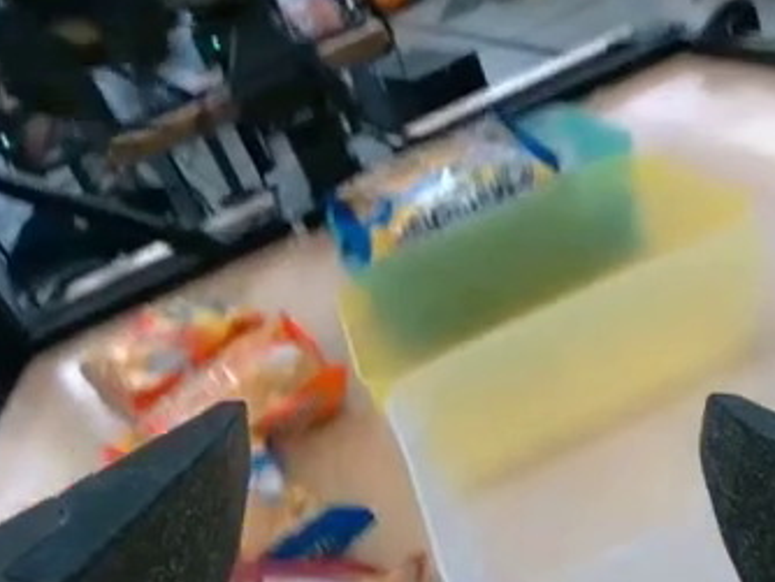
[INFO] the green tray seen at (504,277) offset left or right of the gripper (centimeters): right: 4.4
[INFO] jaw tips to the green tray seen at (504,277) forward along the gripper's pointing direction (centimeters): 31.2
